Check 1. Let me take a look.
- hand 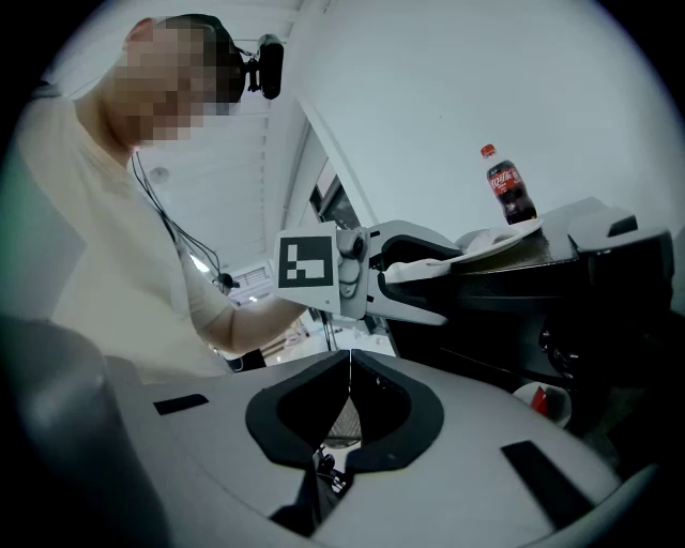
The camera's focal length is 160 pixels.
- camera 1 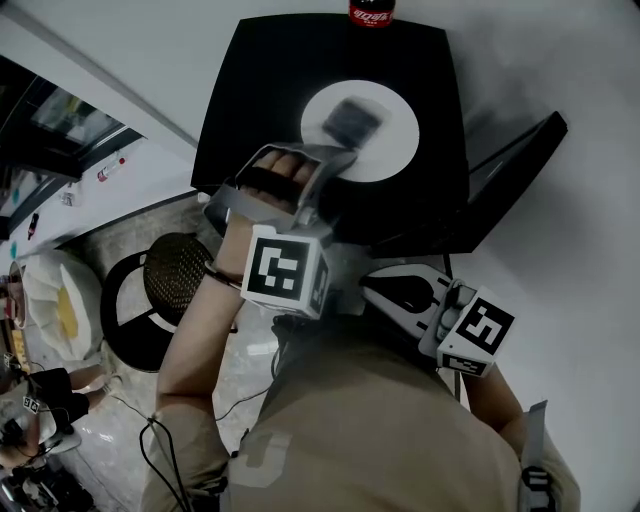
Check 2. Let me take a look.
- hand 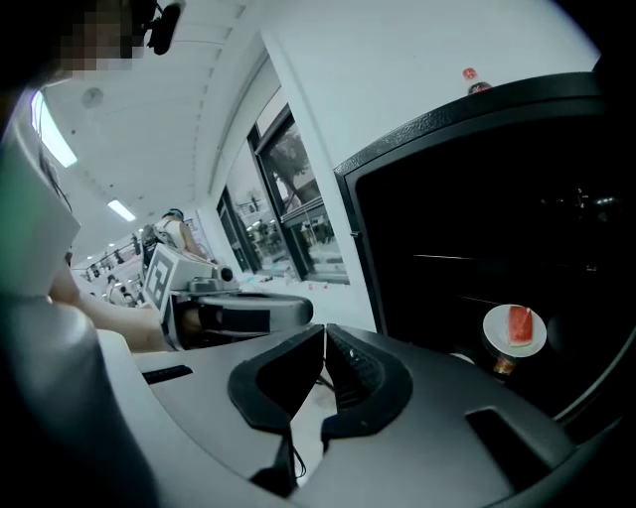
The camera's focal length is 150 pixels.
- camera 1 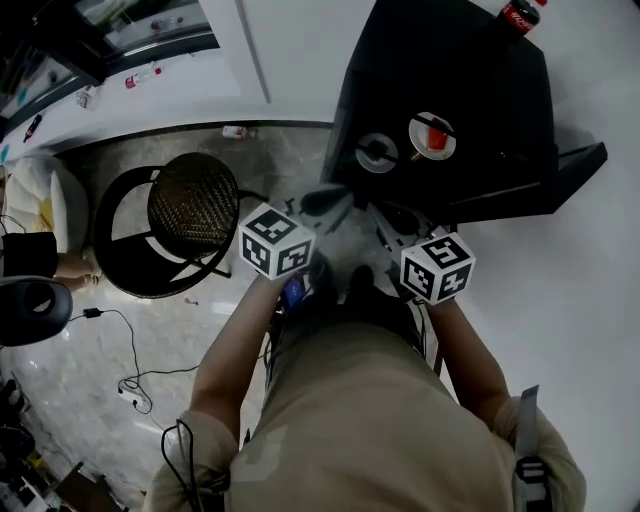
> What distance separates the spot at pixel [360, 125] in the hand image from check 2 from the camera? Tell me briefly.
I'd estimate 1.5 ft.
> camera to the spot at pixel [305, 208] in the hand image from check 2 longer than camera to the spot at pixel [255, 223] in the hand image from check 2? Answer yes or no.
No
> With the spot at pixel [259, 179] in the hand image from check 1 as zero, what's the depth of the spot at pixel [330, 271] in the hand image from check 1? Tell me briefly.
Around -6.1 ft, I think.
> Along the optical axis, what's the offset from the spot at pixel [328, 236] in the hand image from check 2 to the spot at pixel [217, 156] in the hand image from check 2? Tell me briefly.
About 1.8 ft further away.
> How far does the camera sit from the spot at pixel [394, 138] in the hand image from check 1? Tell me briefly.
It's 1.7 ft away.
